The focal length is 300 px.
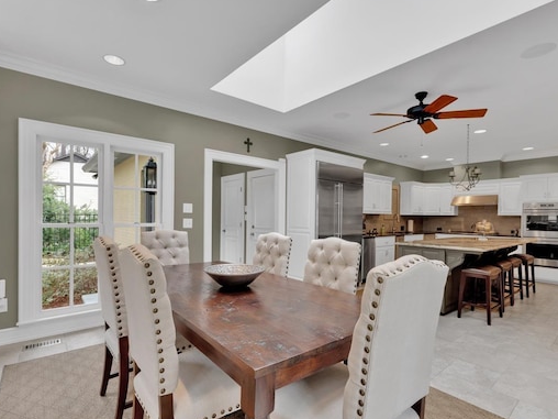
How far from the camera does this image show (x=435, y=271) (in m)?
1.03

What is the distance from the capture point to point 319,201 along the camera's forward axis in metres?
4.71

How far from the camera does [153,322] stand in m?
1.10

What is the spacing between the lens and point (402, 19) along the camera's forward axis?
2.75 metres

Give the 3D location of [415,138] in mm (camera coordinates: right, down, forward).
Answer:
(2426, -1257, 5322)

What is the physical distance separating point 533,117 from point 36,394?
20.0ft

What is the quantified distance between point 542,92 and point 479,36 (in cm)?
170

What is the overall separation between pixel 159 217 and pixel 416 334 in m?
3.28

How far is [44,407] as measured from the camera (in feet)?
6.09

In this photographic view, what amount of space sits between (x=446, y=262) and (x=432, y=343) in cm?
310

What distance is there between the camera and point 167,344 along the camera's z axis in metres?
1.11

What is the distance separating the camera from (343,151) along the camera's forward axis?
6.04 meters

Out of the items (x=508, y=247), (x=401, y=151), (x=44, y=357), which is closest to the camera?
(x=44, y=357)

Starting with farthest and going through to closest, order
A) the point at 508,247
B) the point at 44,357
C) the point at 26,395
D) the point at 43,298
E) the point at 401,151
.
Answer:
the point at 401,151
the point at 508,247
the point at 43,298
the point at 44,357
the point at 26,395

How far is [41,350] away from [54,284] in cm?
67

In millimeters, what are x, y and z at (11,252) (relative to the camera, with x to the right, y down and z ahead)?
(-2476, 401, 2795)

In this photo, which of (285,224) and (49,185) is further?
(285,224)

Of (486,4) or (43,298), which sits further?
(43,298)

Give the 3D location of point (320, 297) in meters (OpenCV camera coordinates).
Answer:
(0.24, 0.51, 1.70)

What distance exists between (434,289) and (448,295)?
11.3ft

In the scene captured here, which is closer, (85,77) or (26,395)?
(26,395)

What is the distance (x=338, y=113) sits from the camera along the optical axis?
13.6ft

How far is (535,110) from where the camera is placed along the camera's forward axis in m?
3.88
